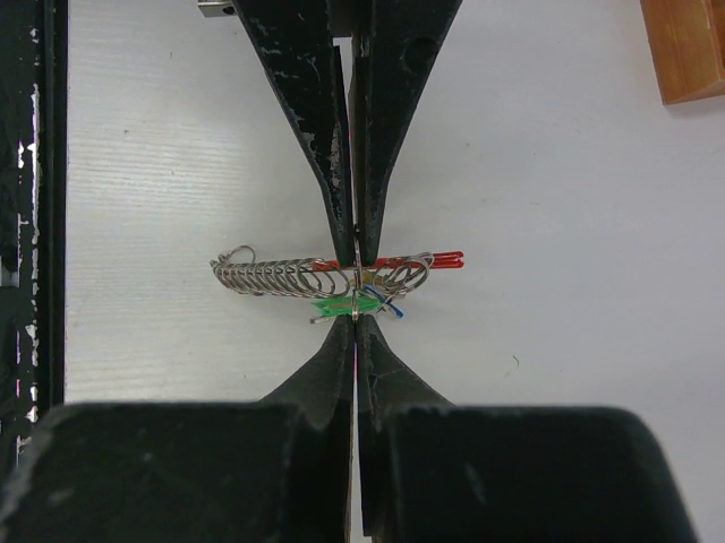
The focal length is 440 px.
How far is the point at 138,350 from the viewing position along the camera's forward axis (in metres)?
0.272

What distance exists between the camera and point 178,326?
0.278 metres

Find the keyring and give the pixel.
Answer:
[414, 272]

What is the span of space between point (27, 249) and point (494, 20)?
1.175 feet

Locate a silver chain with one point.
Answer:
[262, 275]

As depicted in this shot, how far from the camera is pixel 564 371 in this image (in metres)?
0.346

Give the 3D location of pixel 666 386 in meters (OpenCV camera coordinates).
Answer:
(0.258, 0.096, 0.371)

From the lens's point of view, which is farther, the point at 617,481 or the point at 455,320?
the point at 455,320

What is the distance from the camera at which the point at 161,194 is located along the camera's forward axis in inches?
10.91

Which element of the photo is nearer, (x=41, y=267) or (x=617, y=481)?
(x=617, y=481)

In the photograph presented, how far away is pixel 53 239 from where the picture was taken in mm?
261

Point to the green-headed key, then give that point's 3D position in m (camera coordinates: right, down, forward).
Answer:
(331,307), at (-0.011, 0.012, 0.155)

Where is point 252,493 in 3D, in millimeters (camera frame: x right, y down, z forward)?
(-8, 15, 31)

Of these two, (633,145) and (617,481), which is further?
(633,145)

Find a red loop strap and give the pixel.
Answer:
(443, 259)

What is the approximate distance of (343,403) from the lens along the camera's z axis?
77 millimetres

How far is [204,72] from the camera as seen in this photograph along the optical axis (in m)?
0.285

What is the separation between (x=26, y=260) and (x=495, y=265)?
30.7 cm

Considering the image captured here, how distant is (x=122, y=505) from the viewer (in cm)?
3.0

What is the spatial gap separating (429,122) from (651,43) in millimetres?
222

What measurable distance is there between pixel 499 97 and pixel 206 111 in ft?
0.703
